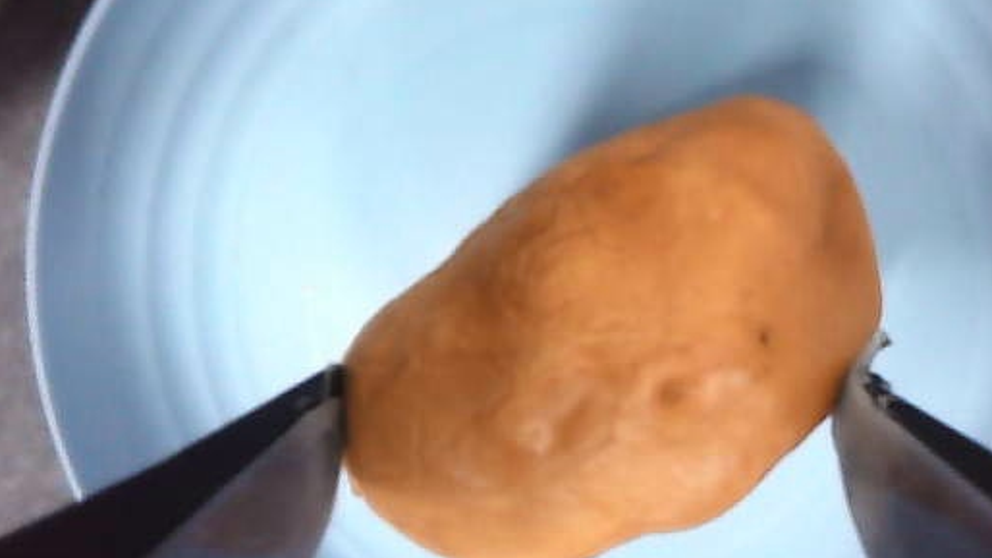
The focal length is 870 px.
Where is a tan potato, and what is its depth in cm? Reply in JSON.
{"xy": [581, 389], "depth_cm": 10.4}
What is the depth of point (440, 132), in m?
0.166
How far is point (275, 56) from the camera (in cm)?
16.1
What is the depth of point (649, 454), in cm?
10.4
